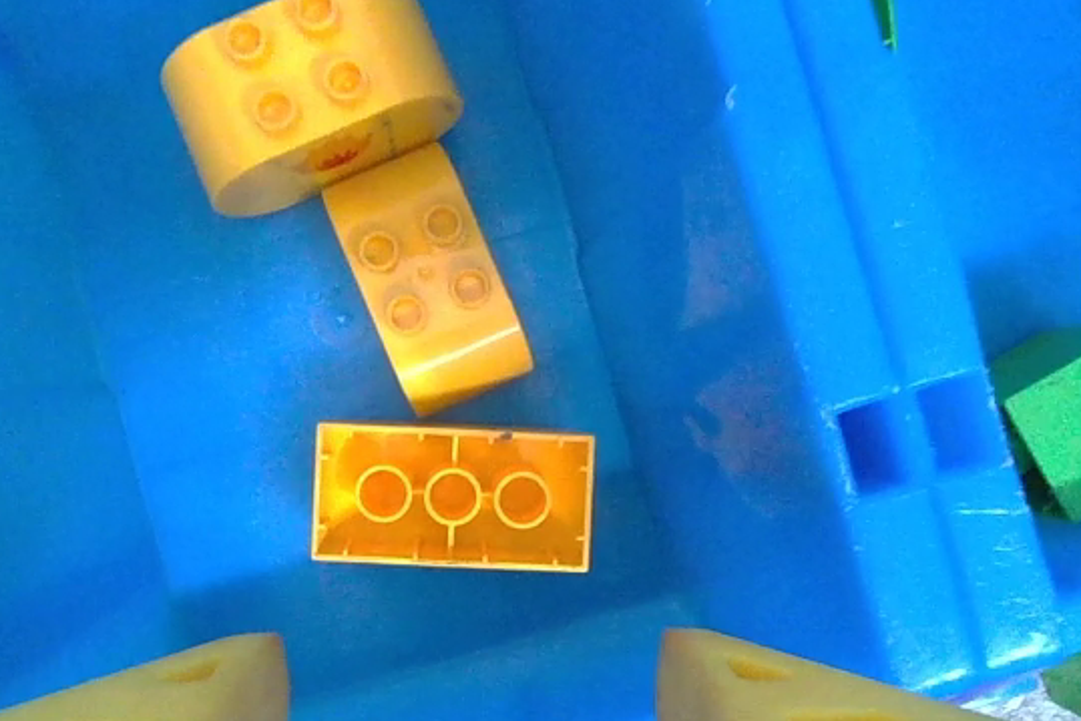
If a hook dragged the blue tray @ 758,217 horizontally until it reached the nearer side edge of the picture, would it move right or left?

Right.

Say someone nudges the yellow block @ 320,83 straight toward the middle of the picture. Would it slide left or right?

Right.

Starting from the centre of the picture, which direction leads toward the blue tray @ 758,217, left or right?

Right.

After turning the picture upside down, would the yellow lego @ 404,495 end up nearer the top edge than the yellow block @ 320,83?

Yes.

